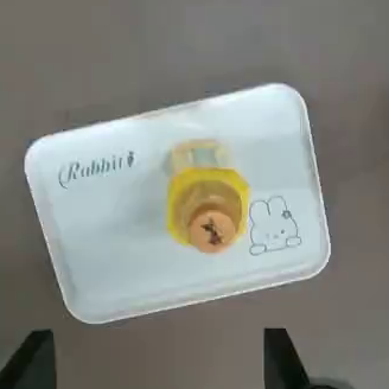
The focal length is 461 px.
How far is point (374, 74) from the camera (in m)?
0.48
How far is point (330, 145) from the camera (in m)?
0.50
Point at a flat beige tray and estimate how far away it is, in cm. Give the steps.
Location: (104, 248)
Opposite edges: (44, 237), (317, 175)
Apparent size = sqrt((317 - 44)**2 + (237 - 175)**2) = 280 px
Real size ~ 30.9 cm
Depth = focal length * real size / apparent size = 461 * 30.9 / 280 = 50.9 cm
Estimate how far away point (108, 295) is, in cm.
52.5
